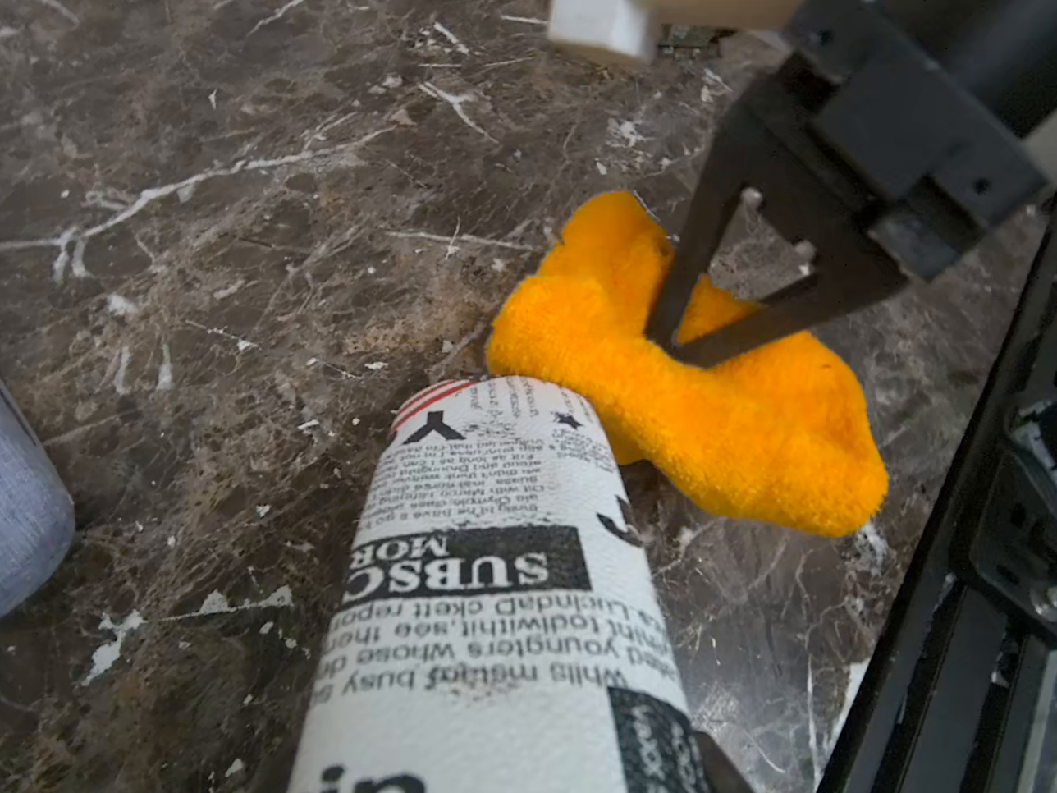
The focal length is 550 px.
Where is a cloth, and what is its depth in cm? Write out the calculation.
Position in the image: (720, 412)
Edge pixels: (540, 267), (868, 521)
Size in the image = √((868 - 540)² + (521 - 267)²) = 415 px
True size ≈ 13.2 cm
Distance from the camera = focal length × true size / size in the image = 550 × 13.2 / 415 = 17.5 cm
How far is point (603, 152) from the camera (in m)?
0.362
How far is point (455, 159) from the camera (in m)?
0.335
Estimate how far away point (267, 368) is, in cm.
24.9
